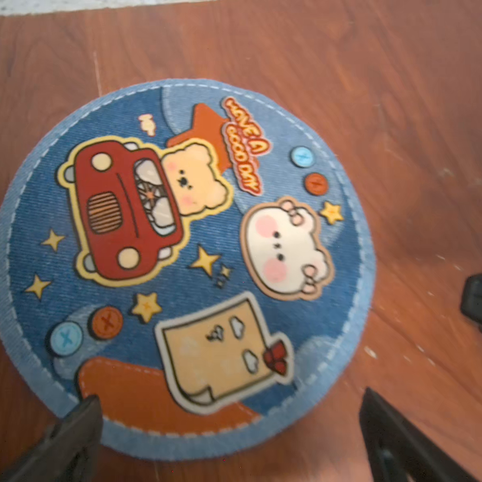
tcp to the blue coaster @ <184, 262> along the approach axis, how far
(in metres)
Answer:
That'd be 0.052 m.
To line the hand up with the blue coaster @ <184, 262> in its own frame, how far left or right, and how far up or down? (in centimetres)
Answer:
Move 2.4 cm left and 2.2 cm up.
